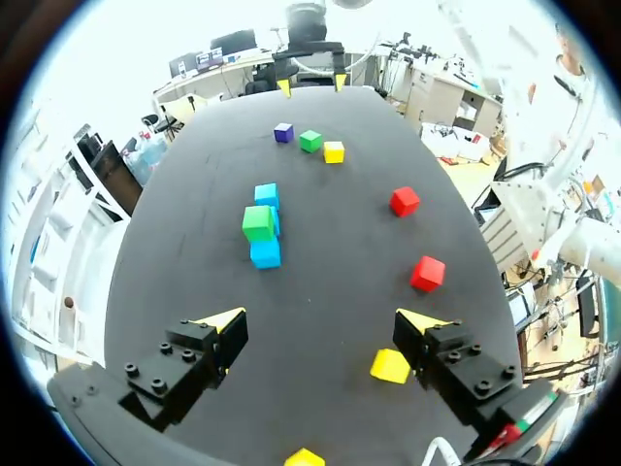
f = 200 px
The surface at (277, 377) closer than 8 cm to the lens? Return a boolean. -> False
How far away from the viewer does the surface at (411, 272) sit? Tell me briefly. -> I'd estimate 24.6 cm.
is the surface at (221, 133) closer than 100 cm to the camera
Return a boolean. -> True
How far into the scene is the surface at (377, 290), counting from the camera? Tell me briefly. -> I'd say 23.5 cm.
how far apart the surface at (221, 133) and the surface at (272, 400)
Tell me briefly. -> About 56.9 cm apart.
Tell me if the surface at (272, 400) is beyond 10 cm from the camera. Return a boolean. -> True
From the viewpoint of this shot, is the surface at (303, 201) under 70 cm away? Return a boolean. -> True
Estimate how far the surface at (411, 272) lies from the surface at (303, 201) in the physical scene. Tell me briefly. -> Around 18.8 cm, point to point.
